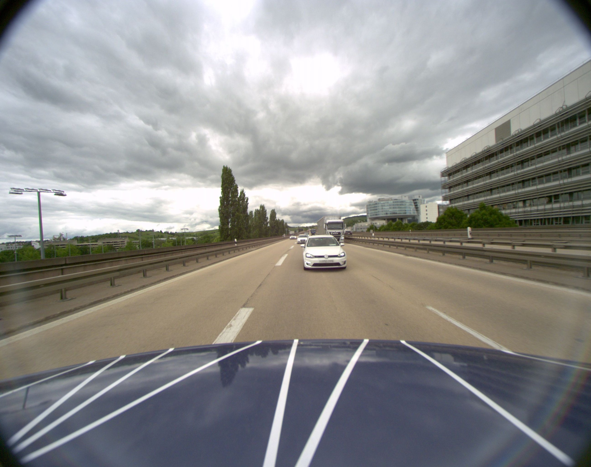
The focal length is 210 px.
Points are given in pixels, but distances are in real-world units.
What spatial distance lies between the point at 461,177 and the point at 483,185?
809 centimetres

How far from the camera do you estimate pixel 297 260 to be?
1310cm

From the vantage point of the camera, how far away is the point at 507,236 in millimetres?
23064

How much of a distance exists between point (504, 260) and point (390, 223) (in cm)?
7605

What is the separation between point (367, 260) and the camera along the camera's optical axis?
12.1 m

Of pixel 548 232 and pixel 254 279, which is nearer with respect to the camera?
pixel 254 279

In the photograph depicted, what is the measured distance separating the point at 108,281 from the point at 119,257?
221cm

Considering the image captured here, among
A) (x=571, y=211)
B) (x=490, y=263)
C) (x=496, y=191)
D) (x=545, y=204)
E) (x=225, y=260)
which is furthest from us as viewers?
(x=496, y=191)

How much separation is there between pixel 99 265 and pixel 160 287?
7.47 ft

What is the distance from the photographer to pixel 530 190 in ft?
141

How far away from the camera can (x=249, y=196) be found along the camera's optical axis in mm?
62338

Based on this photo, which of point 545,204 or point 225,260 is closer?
point 225,260

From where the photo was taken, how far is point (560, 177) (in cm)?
3730

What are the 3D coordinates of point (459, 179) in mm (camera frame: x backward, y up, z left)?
(-65994, 17775, -51793)

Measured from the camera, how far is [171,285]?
7.33m

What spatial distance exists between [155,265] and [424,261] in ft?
40.5

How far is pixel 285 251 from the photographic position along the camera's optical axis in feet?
63.2

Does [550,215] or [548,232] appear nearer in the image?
[548,232]

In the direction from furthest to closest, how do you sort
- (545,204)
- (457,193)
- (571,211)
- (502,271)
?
(457,193), (545,204), (571,211), (502,271)

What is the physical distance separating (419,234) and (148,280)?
4170cm

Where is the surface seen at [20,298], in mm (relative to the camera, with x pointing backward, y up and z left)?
(-4161, -1246, 5544)

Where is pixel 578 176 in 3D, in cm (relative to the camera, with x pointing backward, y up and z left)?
(-3573, 1018, -4850)

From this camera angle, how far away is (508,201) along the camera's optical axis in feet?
157
